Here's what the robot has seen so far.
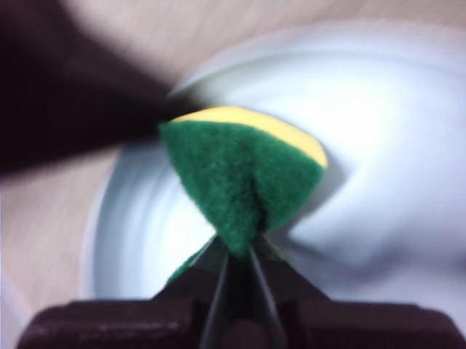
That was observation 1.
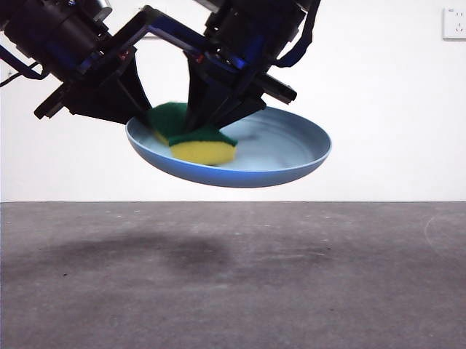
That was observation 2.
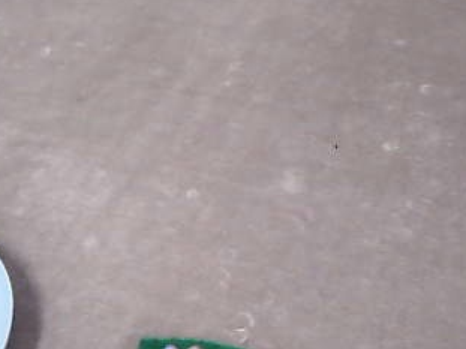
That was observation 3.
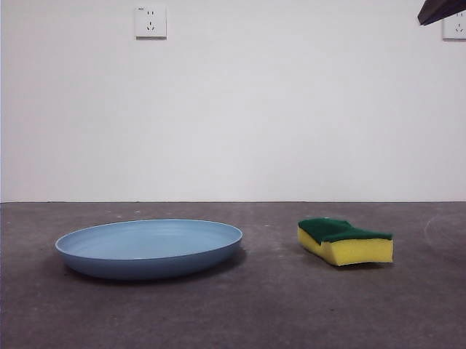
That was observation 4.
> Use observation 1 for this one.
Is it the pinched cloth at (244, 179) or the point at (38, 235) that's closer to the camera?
The pinched cloth at (244, 179)
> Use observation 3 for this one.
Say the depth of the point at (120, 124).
56.6 cm
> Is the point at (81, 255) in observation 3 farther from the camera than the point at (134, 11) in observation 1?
Yep
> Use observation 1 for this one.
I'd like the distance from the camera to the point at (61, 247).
28.5 cm
